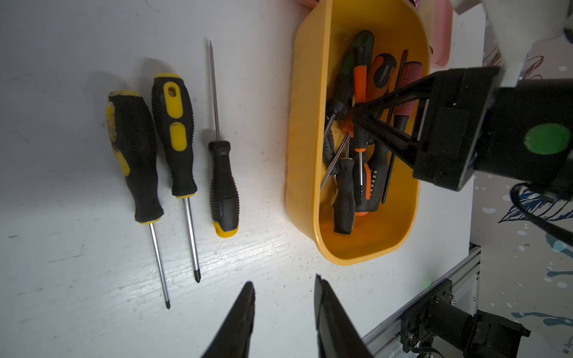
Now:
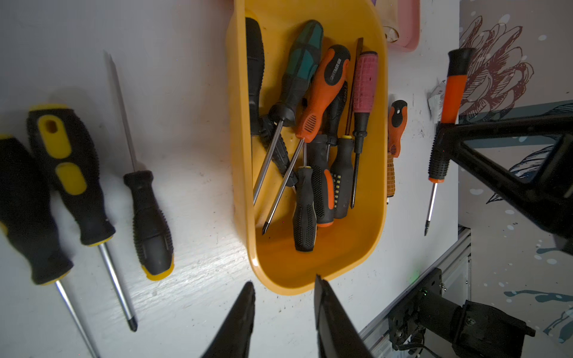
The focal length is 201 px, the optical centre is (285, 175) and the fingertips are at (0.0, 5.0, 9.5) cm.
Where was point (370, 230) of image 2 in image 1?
[401, 223]
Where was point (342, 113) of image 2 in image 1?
[382, 115]
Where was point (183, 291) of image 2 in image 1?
[237, 255]
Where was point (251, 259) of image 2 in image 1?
[311, 229]
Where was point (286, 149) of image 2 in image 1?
[333, 140]
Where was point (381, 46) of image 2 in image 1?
[426, 58]
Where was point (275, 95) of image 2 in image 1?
[329, 92]
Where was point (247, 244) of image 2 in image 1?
[310, 214]
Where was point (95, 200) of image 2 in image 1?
[189, 159]
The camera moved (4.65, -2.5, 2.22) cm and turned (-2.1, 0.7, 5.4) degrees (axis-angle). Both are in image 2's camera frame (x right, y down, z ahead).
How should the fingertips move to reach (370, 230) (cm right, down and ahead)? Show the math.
In image 1: (401, 223)
Lens distortion: small
With the camera's turn undone = (401, 223) rotated by (2.1, -0.7, -5.4) degrees = (401, 204)
Shift in x = 401 - 370 = 31 px
Pixels from centre = 401 - 285 = 116 px
Depth = (focal length × move right - pixels from centre × move ahead) / shift = (201 × 4.65 - 116 × 2.22) / 31 = (934.65 - 257.52) / 31 = 677.13 / 31 = 21.8 cm
Right of the camera ≈ 9.2 cm
Down from the camera ≈ 5.6 cm
Offset = (right, down, depth) - fingertips = (9.2, 5.6, 21.8) - (0.0, 5.0, 9.5) = (9.2, 0.6, 12.3) cm
If I closed now, would that point be between the fingertips? no
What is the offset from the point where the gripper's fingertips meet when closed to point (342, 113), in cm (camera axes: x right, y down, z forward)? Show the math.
In image 1: (382, 115)
Lens distortion: small
With the camera's turn undone = (382, 115) rotated by (2.1, -0.7, -5.4) degrees = (374, 98)
Shift in x = 374 - 342 = 32 px
Pixels from centre = 374 - 285 = 89 px
Depth = (focal length × move right - pixels from centre × move ahead) / shift = (201 × 4.65 - 89 × 2.22) / 32 = (934.65 - 197.58) / 32 = 737.07 / 32 = 23.0 cm
Right of the camera ≈ 6.6 cm
Down from the camera ≈ -6.7 cm
Offset = (right, down, depth) - fingertips = (6.6, -6.7, 23.0) - (0.0, 5.0, 9.5) = (6.6, -11.7, 13.5) cm
If I closed now, would that point be between the fingertips? no
